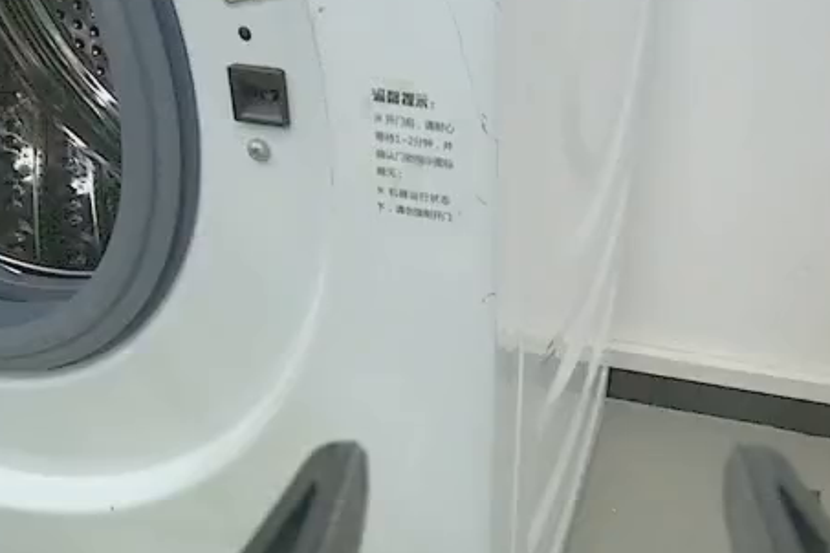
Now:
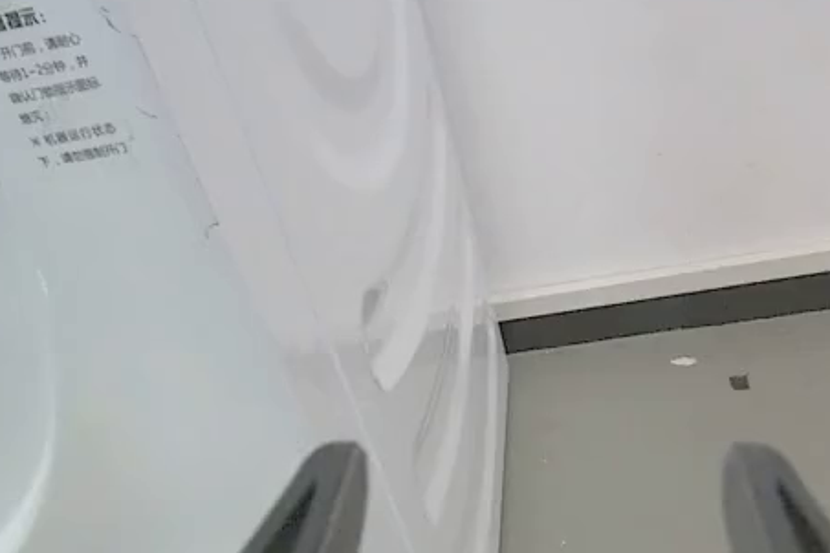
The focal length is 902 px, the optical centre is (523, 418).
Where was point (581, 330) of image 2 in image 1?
[678, 398]
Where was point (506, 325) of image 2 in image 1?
[614, 371]
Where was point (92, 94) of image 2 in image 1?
[443, 171]
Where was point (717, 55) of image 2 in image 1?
out of view
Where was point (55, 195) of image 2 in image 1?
[376, 230]
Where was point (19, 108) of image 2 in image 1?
[379, 162]
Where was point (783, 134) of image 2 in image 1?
out of view
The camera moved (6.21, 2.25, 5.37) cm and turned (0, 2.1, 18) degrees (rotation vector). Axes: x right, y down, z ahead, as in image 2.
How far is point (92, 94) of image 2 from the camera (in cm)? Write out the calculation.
In image 1: (443, 171)
Lens distortion: small
Without the rotation = (443, 171) rotated by (0, -2.1, -18) degrees = (337, 212)
Parallax in x = 337 - 92 = 245 px
Pixels from centre = 337 - 523 = -186 px
Depth = (focal length * move right - pixels from centre * move ahead) / parallax = (902 * 6.21 - (-186) * 5.37) / 245 = (5601.42 - (-998.82)) / 245 = 6600.24 / 245 = 26.9 cm
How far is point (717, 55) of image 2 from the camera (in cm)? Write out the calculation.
In image 1: out of view, so can't triangulate
Estimated depth: about 75.1 cm
